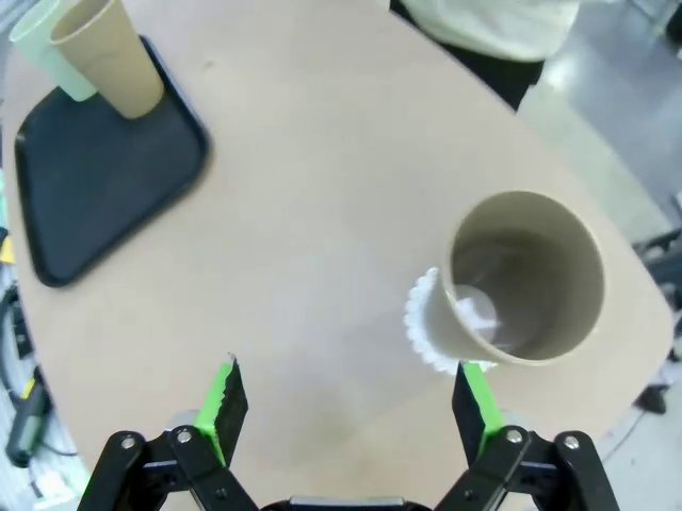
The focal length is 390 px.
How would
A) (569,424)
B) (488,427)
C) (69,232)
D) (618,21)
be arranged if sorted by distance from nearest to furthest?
1. (488,427)
2. (569,424)
3. (69,232)
4. (618,21)

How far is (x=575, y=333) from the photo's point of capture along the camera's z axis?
0.165 m

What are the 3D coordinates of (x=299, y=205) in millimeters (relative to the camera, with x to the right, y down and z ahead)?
(-40, -57, 354)

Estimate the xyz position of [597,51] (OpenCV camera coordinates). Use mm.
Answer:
(1360, -1156, 1514)

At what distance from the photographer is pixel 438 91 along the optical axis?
38.3 centimetres

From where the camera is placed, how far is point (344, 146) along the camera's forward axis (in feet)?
1.210

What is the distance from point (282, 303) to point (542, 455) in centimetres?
26.6

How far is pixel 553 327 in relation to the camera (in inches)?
7.91

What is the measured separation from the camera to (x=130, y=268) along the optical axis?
34.9 cm

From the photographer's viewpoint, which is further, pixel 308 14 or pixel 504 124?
pixel 308 14

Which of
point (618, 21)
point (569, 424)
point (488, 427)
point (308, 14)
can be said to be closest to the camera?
point (488, 427)

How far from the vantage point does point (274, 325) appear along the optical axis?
1.065 ft

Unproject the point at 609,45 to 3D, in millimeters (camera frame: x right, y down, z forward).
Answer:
(1488, -1244, 1531)

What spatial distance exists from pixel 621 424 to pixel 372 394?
134.3 cm

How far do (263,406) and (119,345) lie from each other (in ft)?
0.519

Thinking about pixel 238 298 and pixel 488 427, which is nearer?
pixel 488 427

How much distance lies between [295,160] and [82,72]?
25.8 centimetres

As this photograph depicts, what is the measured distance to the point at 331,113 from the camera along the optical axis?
0.382m

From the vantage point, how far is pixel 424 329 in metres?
0.313

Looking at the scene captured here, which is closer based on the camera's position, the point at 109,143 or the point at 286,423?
the point at 286,423

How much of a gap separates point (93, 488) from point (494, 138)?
40.9 cm

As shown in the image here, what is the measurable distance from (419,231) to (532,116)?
1.395 m

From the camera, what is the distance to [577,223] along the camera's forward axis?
169 millimetres
